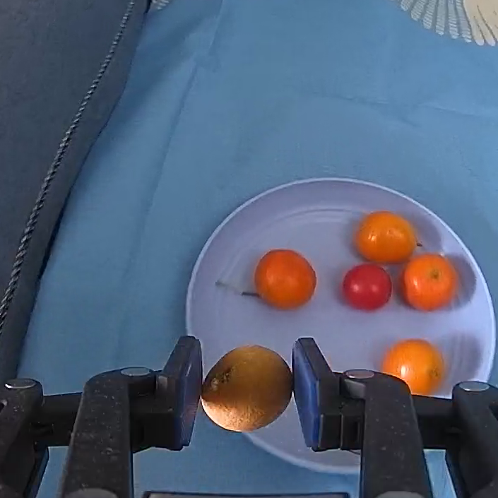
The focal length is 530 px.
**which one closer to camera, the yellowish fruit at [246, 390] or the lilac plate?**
The yellowish fruit.

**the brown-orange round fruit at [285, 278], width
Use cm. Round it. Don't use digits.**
Four centimetres.

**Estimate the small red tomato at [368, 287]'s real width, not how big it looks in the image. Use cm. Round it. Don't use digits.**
Three centimetres.

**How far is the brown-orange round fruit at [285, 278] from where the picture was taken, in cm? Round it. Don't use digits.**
Thirty-one centimetres.

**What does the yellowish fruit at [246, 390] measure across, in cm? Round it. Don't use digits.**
Two centimetres.

